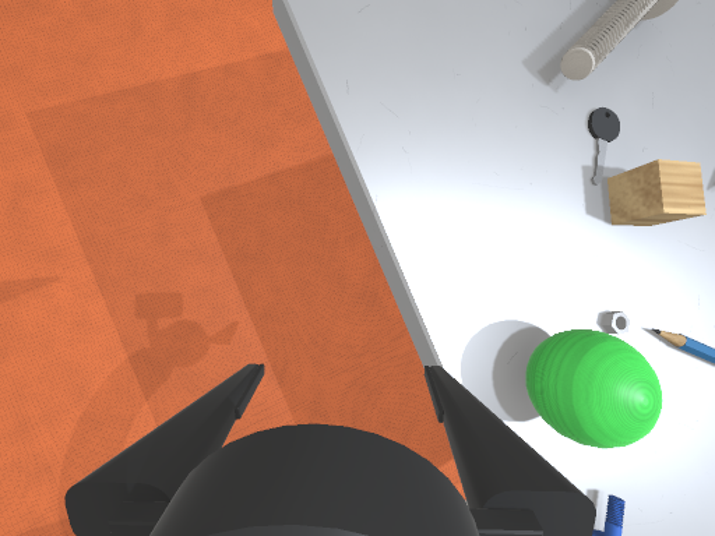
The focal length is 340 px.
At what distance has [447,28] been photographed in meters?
0.208

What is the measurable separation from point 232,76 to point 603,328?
93.1 centimetres

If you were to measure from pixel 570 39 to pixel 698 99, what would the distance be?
113 mm

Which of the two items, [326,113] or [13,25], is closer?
[326,113]

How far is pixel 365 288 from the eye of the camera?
856 mm

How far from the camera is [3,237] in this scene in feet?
2.309

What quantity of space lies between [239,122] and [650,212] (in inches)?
33.31

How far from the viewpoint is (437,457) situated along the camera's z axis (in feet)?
2.802

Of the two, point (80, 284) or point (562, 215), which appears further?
point (80, 284)

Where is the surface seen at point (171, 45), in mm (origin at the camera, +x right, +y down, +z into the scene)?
(-447, -534, 812)

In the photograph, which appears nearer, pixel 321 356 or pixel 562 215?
pixel 562 215

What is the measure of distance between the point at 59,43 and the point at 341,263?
0.804 metres

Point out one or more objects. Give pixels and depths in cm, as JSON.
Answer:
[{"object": "key", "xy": [603, 133], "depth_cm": 22.3}, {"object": "block", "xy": [657, 193], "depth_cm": 19.4}, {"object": "nut", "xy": [616, 323], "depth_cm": 21.4}, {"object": "ball", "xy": [594, 388], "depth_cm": 14.8}, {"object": "bolt", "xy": [612, 518], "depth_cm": 18.8}, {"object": "pencil", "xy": [689, 345], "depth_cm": 21.3}]

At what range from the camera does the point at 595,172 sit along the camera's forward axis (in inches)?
8.65

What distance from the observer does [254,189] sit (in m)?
0.821

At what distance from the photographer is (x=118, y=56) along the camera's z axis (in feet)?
2.572

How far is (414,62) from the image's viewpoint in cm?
20.1

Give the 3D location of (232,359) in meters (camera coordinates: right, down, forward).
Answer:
(-0.286, 0.209, 0.775)
